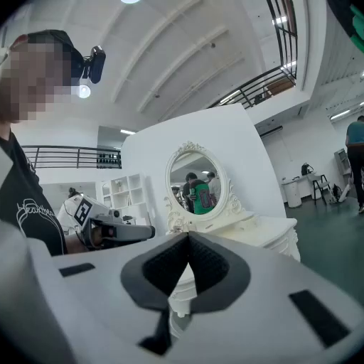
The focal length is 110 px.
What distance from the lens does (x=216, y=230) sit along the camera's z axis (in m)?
0.740

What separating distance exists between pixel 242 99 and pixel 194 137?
2567mm

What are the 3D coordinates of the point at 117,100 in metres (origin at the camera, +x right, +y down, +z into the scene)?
(-2.978, -3.630, 3.732)

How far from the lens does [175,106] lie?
464.9 cm

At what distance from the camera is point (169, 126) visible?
1850 mm

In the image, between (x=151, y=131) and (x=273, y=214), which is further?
(x=151, y=131)

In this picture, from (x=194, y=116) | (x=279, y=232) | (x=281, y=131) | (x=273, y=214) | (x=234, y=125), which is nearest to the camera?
(x=279, y=232)

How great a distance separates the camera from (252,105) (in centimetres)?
218.6

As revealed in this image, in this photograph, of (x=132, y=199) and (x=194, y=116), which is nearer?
(x=194, y=116)

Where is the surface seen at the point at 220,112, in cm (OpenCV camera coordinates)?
(49.5, -90.5, 119.4)

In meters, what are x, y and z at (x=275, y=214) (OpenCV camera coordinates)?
(0.923, 0.337, 0.833)

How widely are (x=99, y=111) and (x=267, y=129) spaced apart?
6.296 m

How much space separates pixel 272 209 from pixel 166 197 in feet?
3.392

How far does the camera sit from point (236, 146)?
3.539 ft

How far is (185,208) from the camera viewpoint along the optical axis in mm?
876

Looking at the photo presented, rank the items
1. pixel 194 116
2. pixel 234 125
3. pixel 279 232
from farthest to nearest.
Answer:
pixel 194 116 → pixel 234 125 → pixel 279 232

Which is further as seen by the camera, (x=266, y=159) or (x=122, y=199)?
(x=122, y=199)

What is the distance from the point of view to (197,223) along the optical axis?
82.1cm

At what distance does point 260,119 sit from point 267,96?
98.7 cm

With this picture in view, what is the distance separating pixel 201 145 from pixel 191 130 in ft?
1.082

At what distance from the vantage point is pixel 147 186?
2.234 metres

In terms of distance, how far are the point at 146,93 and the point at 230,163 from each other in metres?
5.279

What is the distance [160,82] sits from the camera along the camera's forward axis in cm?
347.1
